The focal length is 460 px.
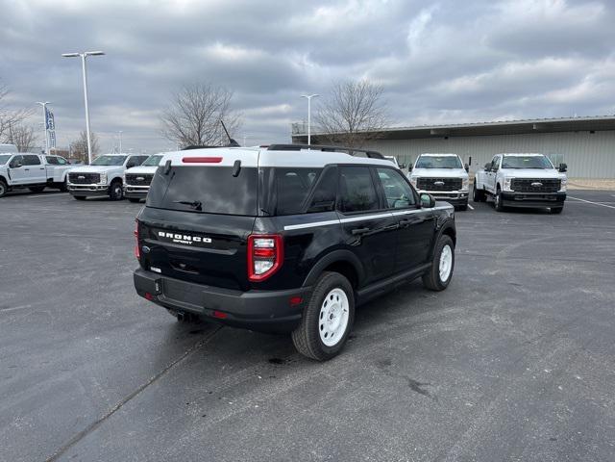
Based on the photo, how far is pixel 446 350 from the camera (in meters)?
4.24

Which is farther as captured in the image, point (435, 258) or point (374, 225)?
point (435, 258)

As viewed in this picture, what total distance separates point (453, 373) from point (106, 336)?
329cm

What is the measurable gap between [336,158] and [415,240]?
1636 mm

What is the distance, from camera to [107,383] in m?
3.62

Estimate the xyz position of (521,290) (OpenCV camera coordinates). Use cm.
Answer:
(290, 80, 629)

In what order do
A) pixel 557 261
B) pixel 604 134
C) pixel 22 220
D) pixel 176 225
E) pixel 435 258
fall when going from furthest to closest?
pixel 604 134
pixel 22 220
pixel 557 261
pixel 435 258
pixel 176 225

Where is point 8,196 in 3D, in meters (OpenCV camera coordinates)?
(-14.14, -1.61, 21.86)

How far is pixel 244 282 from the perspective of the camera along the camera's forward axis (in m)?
3.57

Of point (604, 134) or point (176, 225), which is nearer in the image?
point (176, 225)

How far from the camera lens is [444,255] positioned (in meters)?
6.21

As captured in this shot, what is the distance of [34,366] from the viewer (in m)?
3.91

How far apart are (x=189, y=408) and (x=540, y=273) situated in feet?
19.7

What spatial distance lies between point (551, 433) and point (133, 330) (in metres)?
3.79

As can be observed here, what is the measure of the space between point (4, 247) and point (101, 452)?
26.5 ft

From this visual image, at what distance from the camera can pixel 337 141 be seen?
131ft

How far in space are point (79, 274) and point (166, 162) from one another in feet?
12.4

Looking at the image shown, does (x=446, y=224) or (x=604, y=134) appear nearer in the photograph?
(x=446, y=224)

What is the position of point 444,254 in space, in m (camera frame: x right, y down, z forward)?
(1.84, 0.32, 6.21)

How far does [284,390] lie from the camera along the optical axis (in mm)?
3531

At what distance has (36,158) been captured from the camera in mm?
22906

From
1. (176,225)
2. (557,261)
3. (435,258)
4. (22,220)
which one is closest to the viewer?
(176,225)

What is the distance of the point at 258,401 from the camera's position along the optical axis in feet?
11.0
